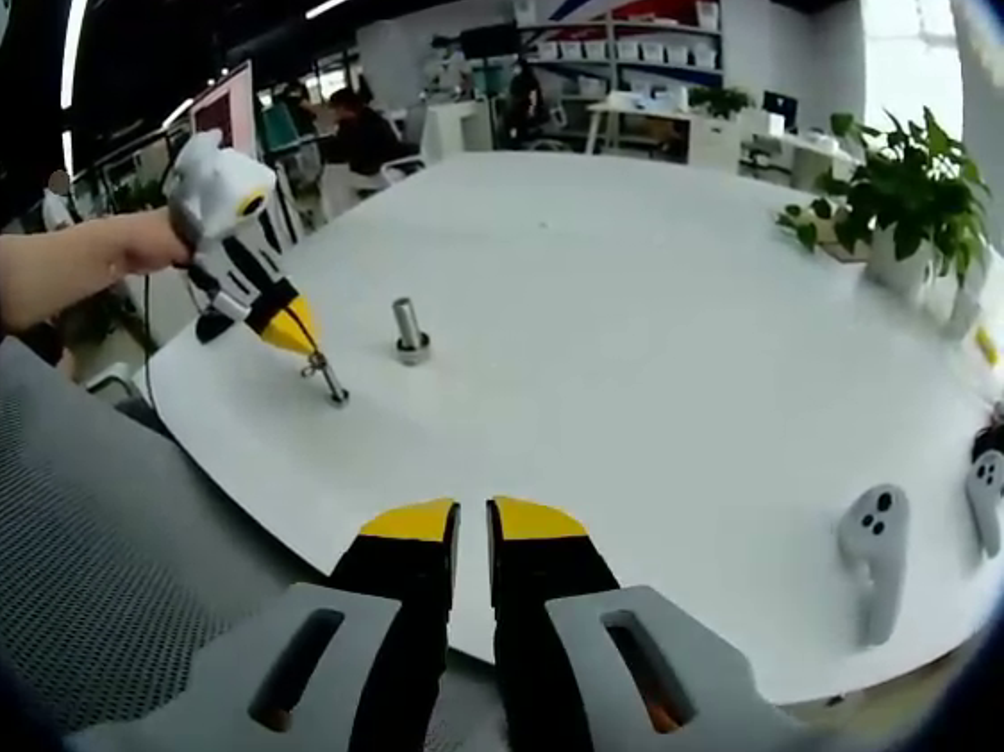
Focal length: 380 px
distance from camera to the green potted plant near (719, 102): 221.2 cm
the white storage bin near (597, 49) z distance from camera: 396.4 cm
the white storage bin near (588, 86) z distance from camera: 441.0 cm
